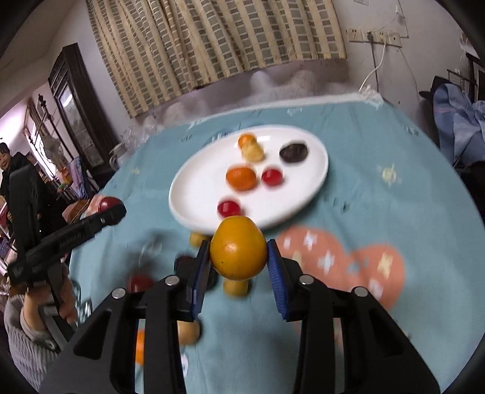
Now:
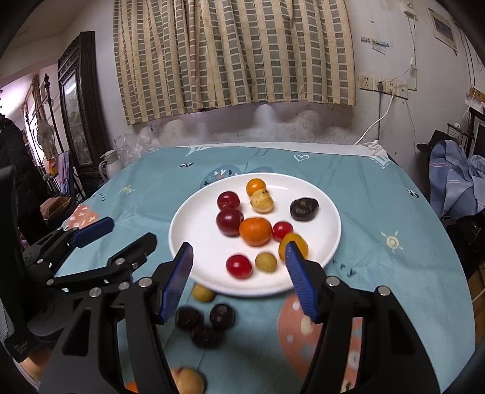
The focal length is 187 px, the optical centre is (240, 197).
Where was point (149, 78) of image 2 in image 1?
[141, 70]
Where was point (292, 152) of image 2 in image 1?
[285, 108]
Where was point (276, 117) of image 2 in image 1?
[272, 82]
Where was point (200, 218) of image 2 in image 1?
[198, 178]
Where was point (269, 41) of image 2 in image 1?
[247, 11]
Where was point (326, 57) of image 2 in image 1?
[307, 15]
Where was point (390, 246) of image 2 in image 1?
[386, 180]
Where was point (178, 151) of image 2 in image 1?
[180, 129]
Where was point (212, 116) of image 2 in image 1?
[209, 92]
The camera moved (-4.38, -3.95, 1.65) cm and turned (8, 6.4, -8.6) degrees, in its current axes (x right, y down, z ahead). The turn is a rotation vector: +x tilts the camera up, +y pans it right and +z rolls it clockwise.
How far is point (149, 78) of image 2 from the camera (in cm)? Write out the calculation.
Same point in image 1: (141, 70)
Lens distortion: too large to triangulate
Estimated depth ~ 91.3 cm
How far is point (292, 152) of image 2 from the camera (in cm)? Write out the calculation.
Same point in image 1: (285, 108)
Lens distortion: too large to triangulate
Estimated depth ~ 51.5 cm
